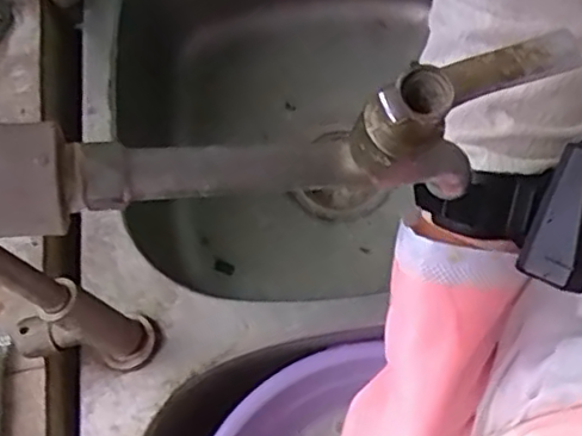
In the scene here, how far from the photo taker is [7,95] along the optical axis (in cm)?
60.6

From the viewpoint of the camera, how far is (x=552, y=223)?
13.76 inches

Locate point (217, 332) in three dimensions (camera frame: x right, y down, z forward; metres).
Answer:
(-0.050, 0.082, 0.525)

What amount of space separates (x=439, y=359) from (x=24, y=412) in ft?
0.976

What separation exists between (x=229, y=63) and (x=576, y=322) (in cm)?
49.7

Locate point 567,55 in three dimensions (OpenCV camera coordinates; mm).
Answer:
(89, -52, 229)

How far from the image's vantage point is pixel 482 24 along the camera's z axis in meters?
0.349

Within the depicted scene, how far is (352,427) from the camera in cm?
42.2

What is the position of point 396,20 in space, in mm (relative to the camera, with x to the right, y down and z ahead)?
(119, -218, 810)

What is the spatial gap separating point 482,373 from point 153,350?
242 mm

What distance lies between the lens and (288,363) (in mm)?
546

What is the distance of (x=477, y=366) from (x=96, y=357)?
10.80 inches

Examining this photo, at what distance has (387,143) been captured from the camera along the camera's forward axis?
0.232 metres

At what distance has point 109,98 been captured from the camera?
2.001 feet

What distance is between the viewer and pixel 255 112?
82.0 cm

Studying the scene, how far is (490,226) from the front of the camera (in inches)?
14.78

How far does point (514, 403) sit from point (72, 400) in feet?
0.985
